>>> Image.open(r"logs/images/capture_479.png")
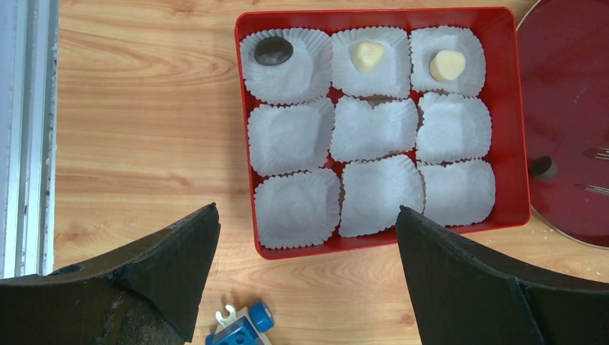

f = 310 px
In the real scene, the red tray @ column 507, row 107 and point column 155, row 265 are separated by thirty-three centimetres, point to point.
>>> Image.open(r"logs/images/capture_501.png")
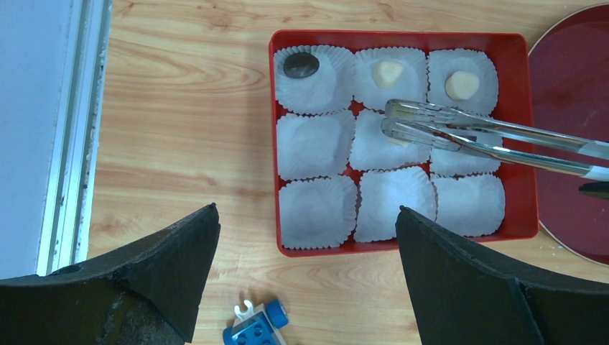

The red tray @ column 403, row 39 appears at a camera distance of thirty-one centimetres.
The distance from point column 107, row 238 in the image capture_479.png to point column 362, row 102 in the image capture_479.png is twenty-seven centimetres.
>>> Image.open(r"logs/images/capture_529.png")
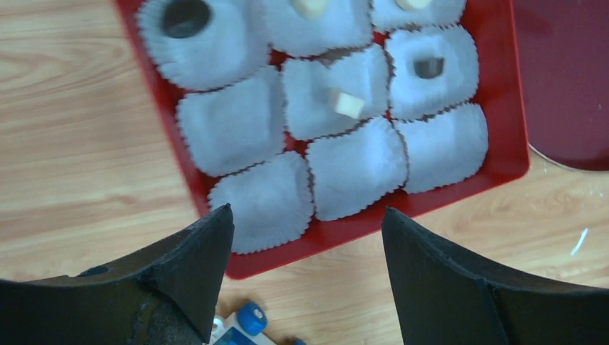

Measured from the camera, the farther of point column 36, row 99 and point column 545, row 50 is point column 545, row 50.
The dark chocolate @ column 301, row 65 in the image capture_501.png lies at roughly thirty-one centimetres from the camera.
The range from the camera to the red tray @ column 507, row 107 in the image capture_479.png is thirty centimetres.
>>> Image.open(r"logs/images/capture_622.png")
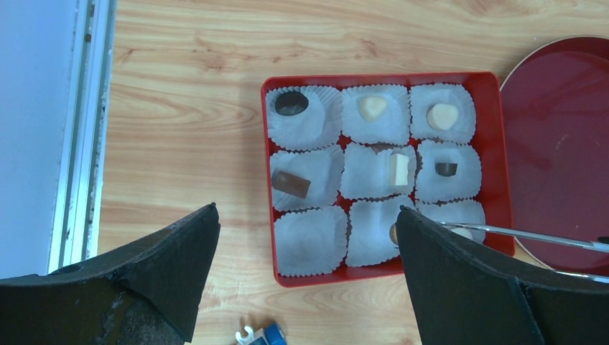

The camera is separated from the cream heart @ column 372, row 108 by thirty-five centimetres.
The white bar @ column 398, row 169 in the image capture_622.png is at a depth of thirty-four centimetres.
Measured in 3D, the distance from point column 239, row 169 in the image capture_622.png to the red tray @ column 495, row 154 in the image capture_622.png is twenty-eight centimetres.
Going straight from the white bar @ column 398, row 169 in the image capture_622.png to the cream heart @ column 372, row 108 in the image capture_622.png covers seven centimetres.
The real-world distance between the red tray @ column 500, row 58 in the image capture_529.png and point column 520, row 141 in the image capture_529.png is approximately seven centimetres.
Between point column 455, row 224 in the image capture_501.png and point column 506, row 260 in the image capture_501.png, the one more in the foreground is point column 506, row 260 in the image capture_501.png.
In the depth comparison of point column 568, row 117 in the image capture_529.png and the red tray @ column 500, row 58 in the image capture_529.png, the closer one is the red tray @ column 500, row 58 in the image capture_529.png.
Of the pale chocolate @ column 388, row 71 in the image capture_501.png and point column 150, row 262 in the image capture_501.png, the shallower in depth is point column 150, row 262 in the image capture_501.png.
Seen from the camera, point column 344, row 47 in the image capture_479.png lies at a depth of thirty centimetres.
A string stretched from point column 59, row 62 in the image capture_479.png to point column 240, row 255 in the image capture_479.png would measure twenty-four centimetres.
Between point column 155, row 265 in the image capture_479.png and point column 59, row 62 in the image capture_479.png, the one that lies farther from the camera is point column 59, row 62 in the image capture_479.png.
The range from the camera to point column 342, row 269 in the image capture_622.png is thirty-three centimetres.
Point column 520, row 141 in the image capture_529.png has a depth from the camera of twenty-four centimetres.
